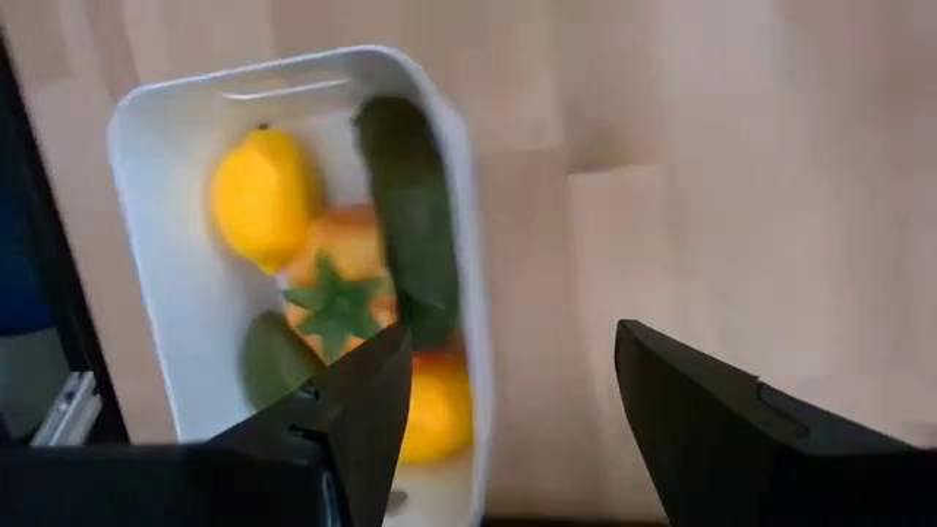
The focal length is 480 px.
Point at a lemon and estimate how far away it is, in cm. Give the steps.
Position in the image: (265, 189)
Edge pixels: (225, 239), (308, 156)
Apparent size = √((308 − 225)² + (239 − 156)²) = 117 px
Physical size ≈ 5.6 cm
Distance from the camera = focal length × physical size / apparent size = 480 × 5.6 / 117 = 23.0 cm
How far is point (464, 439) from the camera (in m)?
0.222
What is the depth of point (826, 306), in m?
0.213
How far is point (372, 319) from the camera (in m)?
0.195
